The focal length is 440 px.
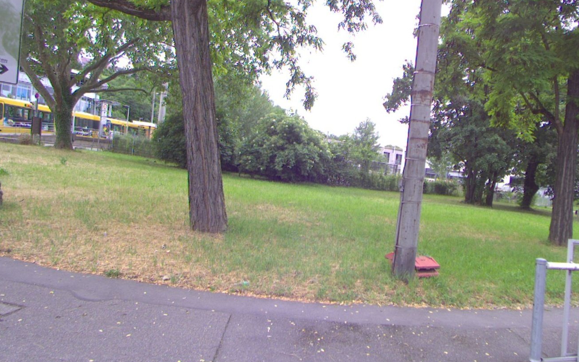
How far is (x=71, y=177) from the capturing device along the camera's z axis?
42.7 feet

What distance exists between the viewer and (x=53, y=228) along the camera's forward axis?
6.60 metres

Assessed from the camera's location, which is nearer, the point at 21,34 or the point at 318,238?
the point at 21,34

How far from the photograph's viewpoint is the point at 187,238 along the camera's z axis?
6.78 meters

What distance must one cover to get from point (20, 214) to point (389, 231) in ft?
22.1

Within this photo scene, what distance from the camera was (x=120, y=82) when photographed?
84.0ft

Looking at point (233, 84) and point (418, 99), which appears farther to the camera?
point (233, 84)

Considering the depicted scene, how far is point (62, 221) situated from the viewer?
6.98 m

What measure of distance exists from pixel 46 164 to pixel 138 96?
15913mm

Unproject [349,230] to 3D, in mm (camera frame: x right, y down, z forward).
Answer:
(1255, 996, 9069)

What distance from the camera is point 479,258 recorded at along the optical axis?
734 cm

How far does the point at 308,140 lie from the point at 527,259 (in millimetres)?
17555

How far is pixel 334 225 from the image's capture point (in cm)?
980

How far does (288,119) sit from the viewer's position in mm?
24335

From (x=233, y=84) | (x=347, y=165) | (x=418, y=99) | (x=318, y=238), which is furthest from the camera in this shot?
(x=347, y=165)

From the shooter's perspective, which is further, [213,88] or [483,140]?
[483,140]

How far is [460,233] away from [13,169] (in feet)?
40.1

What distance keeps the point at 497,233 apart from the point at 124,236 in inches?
381

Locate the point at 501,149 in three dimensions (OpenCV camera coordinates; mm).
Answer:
(12117, -1741, 24319)

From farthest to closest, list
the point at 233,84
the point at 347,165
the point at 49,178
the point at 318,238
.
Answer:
the point at 347,165
the point at 233,84
the point at 49,178
the point at 318,238

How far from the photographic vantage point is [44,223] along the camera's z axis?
6787 millimetres

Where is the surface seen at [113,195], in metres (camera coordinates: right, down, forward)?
(-3.98, 0.31, 10.31)

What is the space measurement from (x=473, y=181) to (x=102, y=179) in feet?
75.3
